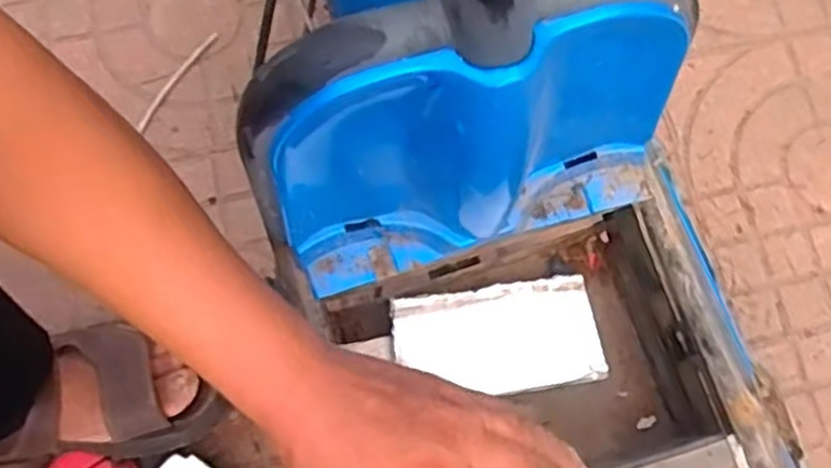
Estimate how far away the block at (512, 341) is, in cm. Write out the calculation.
Edges: (394, 356), (595, 324)
True span ≈ 14.3 cm
Apparent span = √((595 − 394)² + (356 − 324)²) = 204 px
Focal length ≈ 780 px
Depth = focal length × true span ÷ apparent span = 780 × 14.3 ÷ 204 = 54.7 cm
